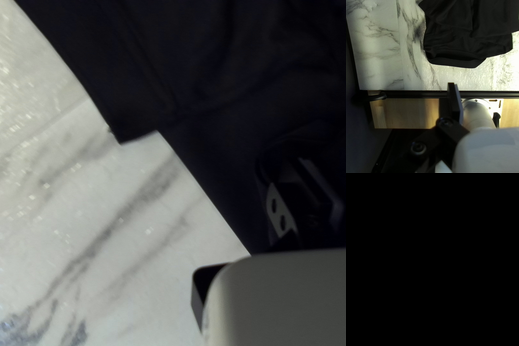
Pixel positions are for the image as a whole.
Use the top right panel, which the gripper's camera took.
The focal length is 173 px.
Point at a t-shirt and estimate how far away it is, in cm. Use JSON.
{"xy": [471, 35], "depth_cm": 49.5}
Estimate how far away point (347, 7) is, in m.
0.506
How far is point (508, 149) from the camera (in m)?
0.067
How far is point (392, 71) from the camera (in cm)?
57.6
